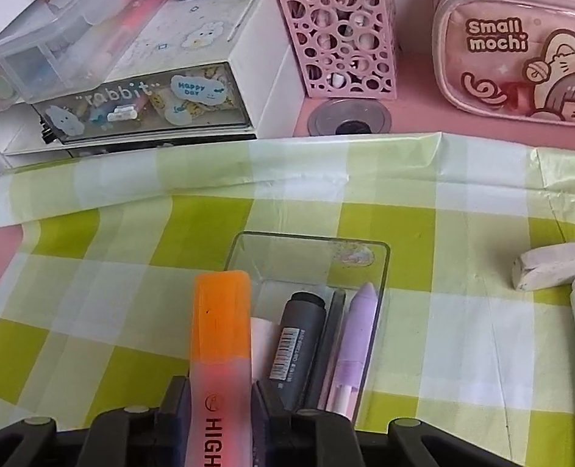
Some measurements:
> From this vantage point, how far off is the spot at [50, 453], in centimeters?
7.1
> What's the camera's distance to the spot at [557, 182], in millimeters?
235
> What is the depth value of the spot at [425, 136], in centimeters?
25.4
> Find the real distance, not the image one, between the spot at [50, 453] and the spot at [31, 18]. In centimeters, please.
23.3
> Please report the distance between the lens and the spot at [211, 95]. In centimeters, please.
23.1
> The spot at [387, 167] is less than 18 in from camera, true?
Yes.
